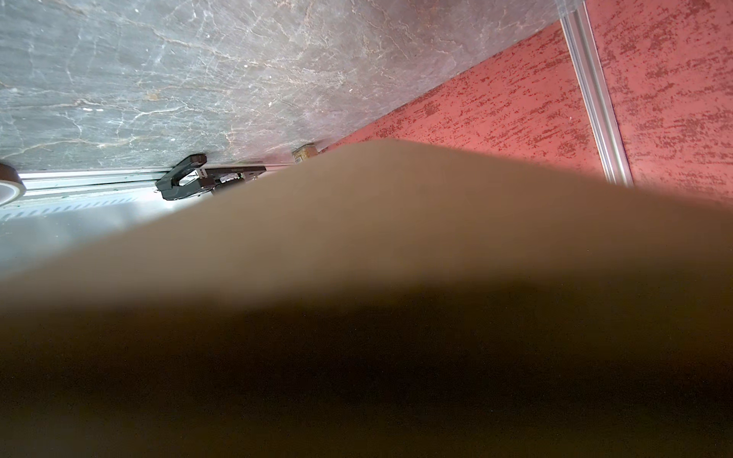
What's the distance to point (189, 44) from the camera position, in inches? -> 7.7 inches
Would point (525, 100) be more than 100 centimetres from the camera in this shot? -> nope
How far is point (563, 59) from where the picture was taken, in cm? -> 60.2 centimetres
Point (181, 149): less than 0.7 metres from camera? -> yep
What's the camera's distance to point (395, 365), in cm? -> 7.2 centimetres
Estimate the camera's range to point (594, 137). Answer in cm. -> 62.1 centimetres
